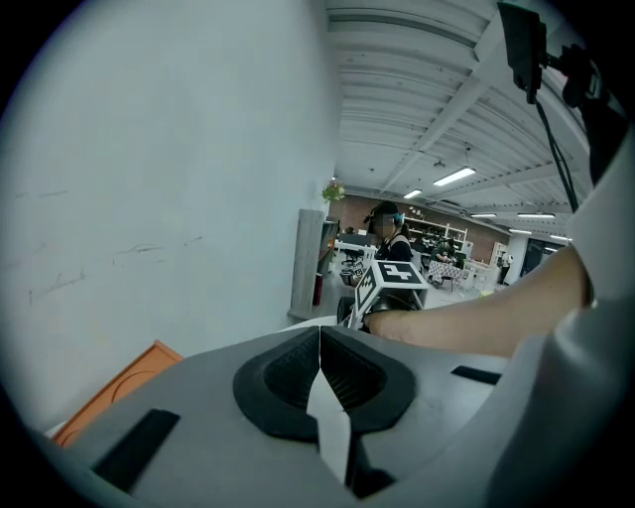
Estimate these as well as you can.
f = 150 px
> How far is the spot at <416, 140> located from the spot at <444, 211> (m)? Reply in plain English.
It's about 3.48 m.
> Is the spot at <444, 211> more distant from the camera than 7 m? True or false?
false
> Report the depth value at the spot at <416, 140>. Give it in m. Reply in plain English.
Roughly 1.91 m from the viewpoint.
